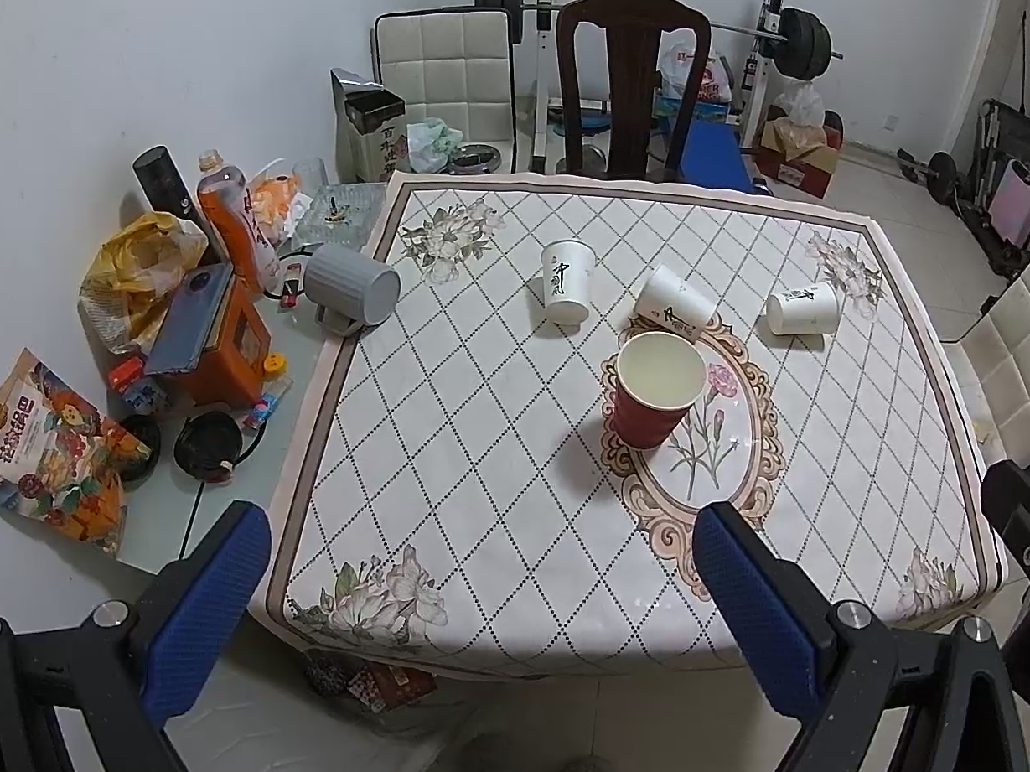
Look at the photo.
[request] In which direction, leftward or rightward from the camera, would a sideways sweep of the grey mug bring it into contact with the red paper cup?
[reply] Rightward.
[request] If the photo were cut along a vertical line running between the grey mug and the red paper cup, which piece would hold the grey mug, the right or left one?
[reply] Left.
